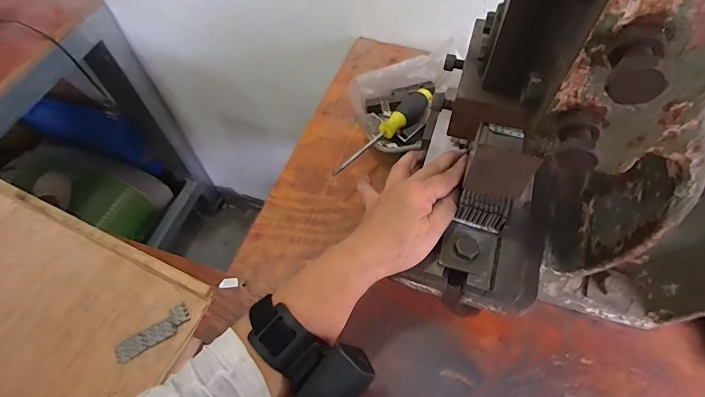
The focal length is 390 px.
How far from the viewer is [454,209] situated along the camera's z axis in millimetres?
331

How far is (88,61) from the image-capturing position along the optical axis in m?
0.800

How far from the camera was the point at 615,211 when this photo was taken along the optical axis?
12.37 inches

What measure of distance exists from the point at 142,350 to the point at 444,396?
0.325m

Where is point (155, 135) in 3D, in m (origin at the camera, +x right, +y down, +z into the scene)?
(-0.545, -0.174, 1.087)

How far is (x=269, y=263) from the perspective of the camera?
0.443 metres

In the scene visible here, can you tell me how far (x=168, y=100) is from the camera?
998 millimetres

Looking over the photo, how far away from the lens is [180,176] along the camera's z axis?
3.907 feet

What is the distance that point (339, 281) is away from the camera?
298 millimetres

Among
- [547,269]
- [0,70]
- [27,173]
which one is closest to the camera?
[547,269]

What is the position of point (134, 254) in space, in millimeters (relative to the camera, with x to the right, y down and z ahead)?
(-258, 67, 465)

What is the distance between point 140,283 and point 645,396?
0.539 metres

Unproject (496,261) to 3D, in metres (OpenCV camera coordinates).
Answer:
(0.120, 0.052, 0.327)

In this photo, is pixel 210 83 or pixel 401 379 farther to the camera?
pixel 210 83

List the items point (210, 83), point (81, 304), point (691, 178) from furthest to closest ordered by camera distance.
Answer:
point (210, 83), point (81, 304), point (691, 178)

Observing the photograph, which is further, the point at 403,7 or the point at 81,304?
the point at 403,7

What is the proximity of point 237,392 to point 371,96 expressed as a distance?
0.394 meters

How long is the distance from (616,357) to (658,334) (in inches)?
2.11

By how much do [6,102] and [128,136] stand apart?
0.464 metres

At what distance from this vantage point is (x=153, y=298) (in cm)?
46.1

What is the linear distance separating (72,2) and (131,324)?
2.074 feet

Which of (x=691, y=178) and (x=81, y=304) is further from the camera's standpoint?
(x=81, y=304)

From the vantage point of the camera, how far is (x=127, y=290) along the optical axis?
0.466 m
